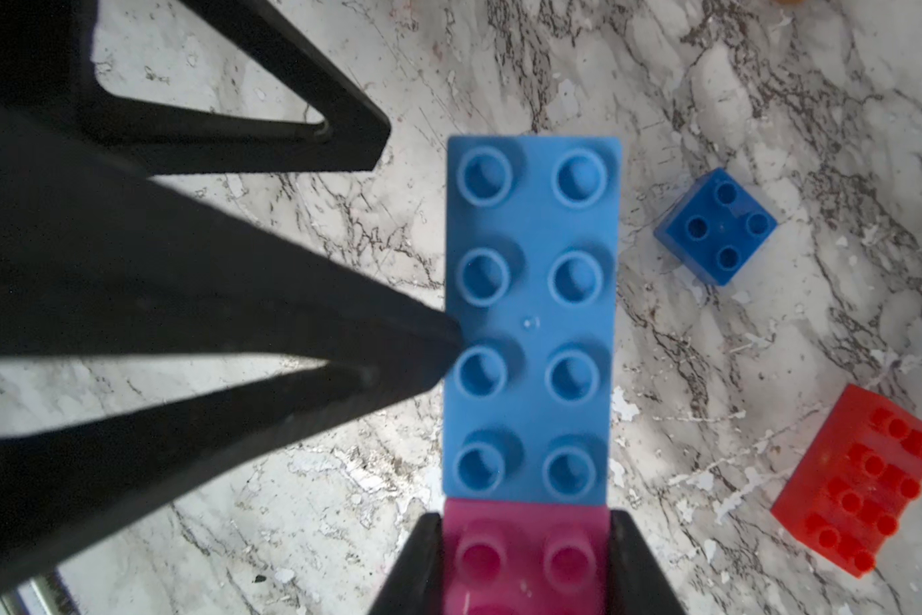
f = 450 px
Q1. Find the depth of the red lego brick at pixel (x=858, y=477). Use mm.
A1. Estimated at 178 millimetres.

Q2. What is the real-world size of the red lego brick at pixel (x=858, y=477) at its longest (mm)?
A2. My estimate is 61 millimetres.

